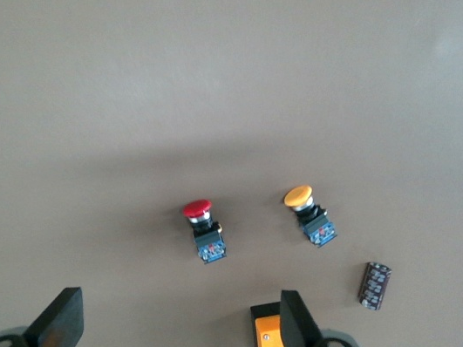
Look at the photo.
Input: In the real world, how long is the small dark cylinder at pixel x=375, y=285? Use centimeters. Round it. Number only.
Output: 7
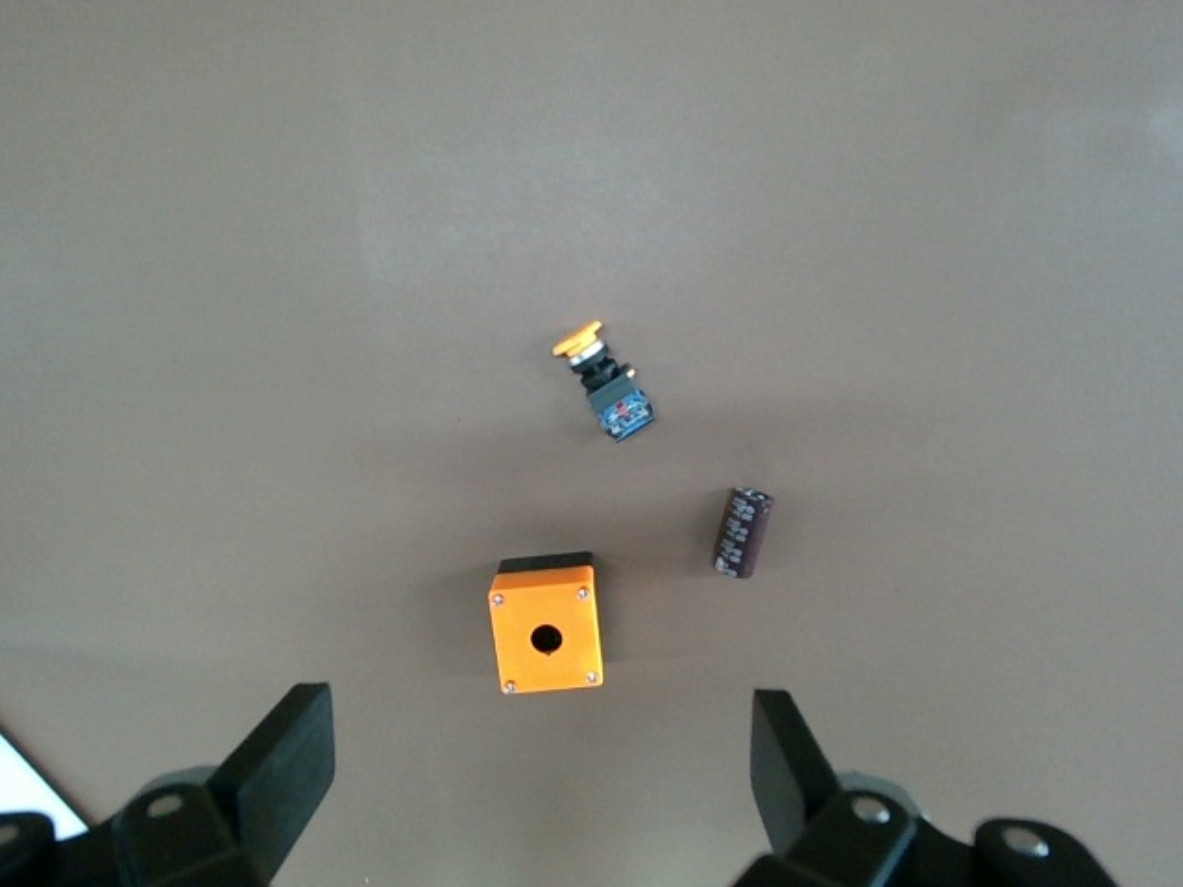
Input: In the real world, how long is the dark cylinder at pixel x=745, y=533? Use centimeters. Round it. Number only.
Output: 7
